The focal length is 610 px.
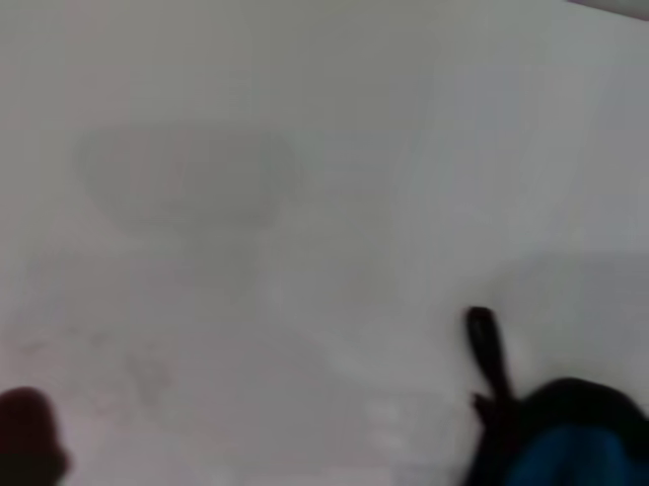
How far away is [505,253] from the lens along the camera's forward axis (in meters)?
0.284

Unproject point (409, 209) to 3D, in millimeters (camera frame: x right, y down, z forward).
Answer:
(37, -17, 293)

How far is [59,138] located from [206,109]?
75 mm

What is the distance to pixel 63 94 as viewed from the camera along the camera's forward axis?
32.6 centimetres

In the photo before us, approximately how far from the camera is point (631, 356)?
0.262m

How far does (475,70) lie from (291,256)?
141mm

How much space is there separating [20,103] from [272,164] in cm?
13.8

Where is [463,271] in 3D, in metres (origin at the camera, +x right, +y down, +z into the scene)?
(0.060, 0.012, 0.279)

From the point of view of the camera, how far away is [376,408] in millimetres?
260

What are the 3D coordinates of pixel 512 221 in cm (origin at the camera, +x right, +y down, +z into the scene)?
(8.5, -1.1, 29.0)

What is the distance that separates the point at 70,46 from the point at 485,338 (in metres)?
0.267

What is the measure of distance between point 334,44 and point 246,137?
0.246 feet

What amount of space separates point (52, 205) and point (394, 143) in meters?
0.170

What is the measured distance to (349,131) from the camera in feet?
1.025

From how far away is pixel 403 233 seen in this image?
11.34 inches

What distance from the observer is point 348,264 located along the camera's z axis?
0.929ft

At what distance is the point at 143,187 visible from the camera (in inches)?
11.97

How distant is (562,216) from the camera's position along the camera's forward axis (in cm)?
29.0
